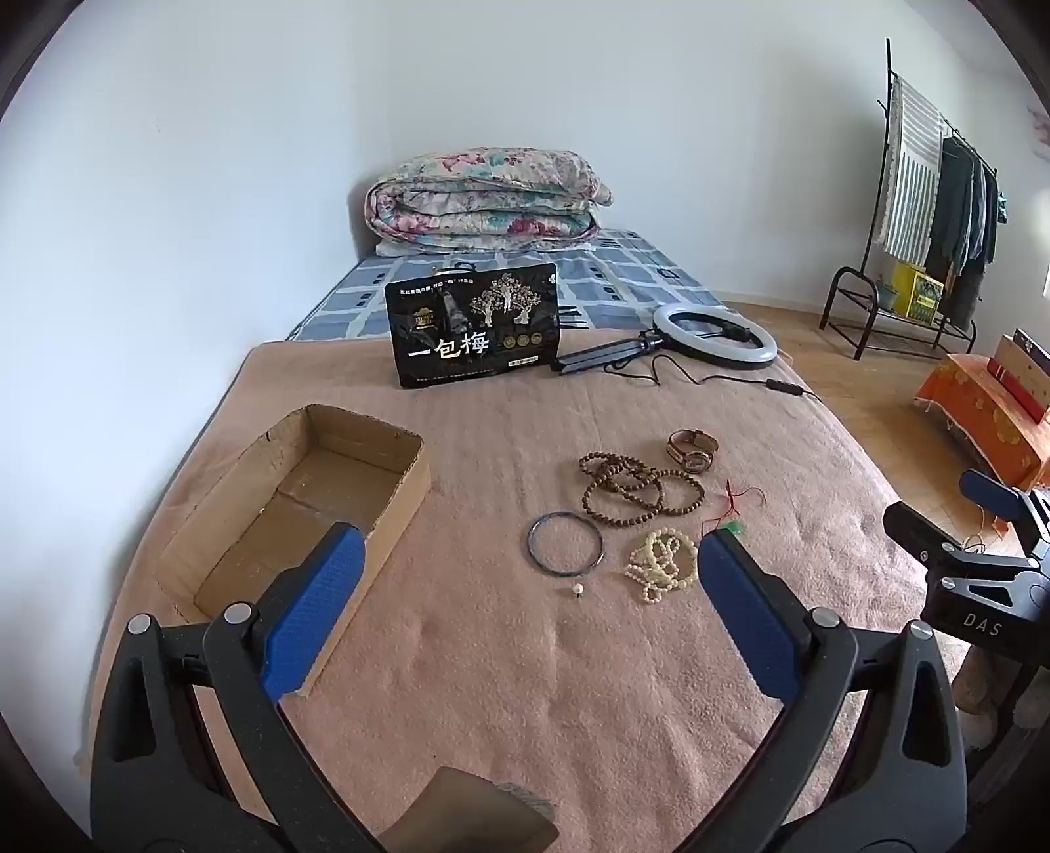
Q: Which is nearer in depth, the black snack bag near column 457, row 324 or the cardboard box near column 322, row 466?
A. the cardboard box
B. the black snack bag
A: A
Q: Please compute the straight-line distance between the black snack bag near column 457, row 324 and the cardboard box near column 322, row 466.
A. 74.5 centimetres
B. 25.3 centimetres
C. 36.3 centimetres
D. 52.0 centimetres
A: B
